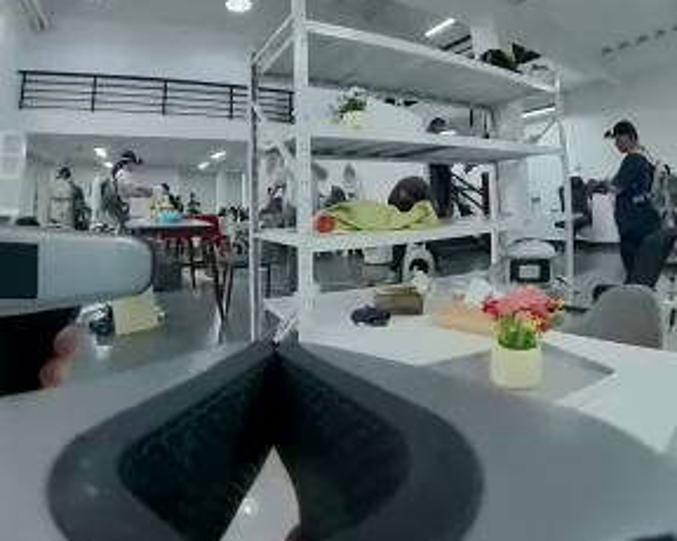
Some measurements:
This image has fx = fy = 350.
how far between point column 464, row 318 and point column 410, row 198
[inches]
99

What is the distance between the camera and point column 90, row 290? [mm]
111

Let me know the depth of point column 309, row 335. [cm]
133

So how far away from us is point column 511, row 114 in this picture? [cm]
254

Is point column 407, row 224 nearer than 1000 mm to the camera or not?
no

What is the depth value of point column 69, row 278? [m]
0.10

